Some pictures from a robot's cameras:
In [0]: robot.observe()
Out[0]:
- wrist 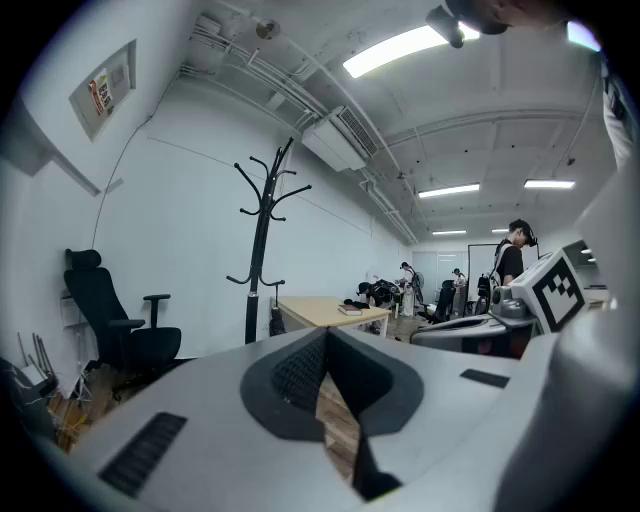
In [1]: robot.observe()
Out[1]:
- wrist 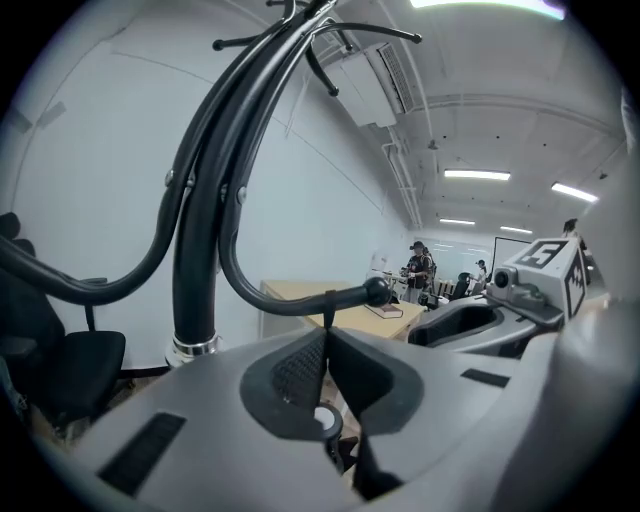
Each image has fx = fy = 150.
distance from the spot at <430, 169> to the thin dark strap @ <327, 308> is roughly 4.90 m
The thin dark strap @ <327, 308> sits 0.11 m from the camera.
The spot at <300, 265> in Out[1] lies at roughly 1.53 m from the camera.
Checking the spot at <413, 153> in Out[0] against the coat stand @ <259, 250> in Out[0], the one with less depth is the coat stand @ <259, 250> in Out[0].
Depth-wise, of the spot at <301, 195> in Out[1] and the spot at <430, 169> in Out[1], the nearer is the spot at <301, 195> in Out[1].
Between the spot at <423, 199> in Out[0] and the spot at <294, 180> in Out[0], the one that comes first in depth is the spot at <294, 180> in Out[0].
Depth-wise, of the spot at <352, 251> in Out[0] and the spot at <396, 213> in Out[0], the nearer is the spot at <352, 251> in Out[0].
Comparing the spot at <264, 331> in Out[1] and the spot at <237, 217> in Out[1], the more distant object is the spot at <264, 331> in Out[1].
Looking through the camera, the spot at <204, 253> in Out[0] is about 1.21 m away.
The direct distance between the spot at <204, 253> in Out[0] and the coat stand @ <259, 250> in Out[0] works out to 1.00 m.
